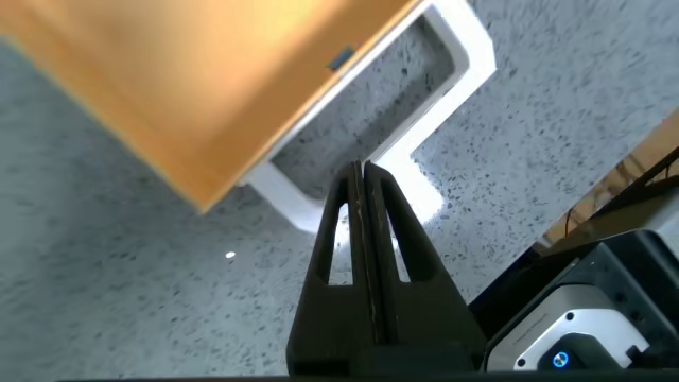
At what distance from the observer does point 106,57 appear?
7.17 inches

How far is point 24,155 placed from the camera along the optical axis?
0.187 m

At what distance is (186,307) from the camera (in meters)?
0.216

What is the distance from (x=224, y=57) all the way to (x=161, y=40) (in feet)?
0.110

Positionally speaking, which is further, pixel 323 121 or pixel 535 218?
pixel 535 218

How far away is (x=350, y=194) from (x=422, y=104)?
0.405 feet

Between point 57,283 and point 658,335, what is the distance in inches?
19.58

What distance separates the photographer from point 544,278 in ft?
1.076

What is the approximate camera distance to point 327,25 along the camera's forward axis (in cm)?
19.8

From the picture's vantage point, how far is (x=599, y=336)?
310 mm

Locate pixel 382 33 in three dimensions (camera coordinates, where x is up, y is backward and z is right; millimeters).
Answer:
(67, -146, 21)

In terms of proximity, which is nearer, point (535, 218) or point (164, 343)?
point (164, 343)

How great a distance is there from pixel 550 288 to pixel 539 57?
0.212 meters

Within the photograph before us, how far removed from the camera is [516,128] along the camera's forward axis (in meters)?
0.232

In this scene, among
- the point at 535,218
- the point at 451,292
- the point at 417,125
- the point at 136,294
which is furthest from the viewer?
the point at 535,218

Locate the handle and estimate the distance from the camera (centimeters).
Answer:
(447, 97), 18.7 centimeters

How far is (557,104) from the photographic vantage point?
0.233m

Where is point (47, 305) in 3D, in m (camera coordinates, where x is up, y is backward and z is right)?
(-0.069, -0.202, -0.171)
